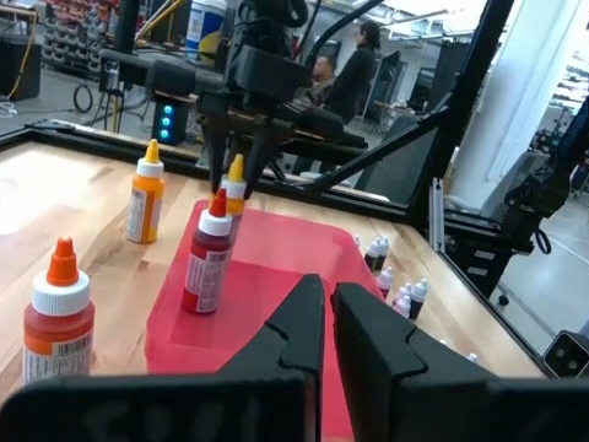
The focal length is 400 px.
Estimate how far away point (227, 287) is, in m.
0.452
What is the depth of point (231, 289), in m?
0.452
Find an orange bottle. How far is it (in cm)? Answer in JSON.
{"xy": [58, 324], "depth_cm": 22.9}
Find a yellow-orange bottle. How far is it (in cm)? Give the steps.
Pixel: (147, 194)
Edges: (141, 243), (153, 138)
Size in pixels = sqrt((153 - 141)**2 + (243 - 138)**2) = 106 px
Real size ~ 12.9 cm
Distance from the camera = focal length * real size / size in pixels = 400 * 12.9 / 106 = 48.7 cm
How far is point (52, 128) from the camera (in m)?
0.770
